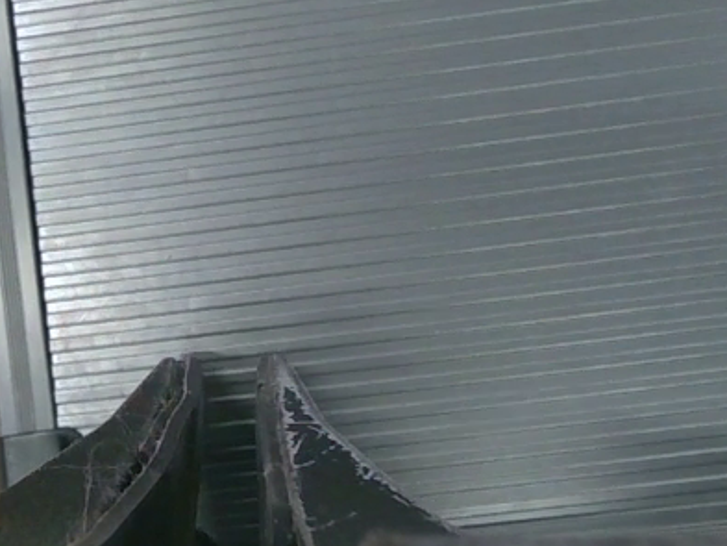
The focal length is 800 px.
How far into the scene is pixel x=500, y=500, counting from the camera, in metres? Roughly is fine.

0.15 metres

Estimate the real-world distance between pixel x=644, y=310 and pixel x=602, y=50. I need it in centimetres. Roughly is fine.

5 centimetres

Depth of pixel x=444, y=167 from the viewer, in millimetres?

151 millimetres

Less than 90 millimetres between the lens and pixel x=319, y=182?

No

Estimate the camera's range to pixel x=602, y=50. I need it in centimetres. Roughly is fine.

15 centimetres

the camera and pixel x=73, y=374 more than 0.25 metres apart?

No

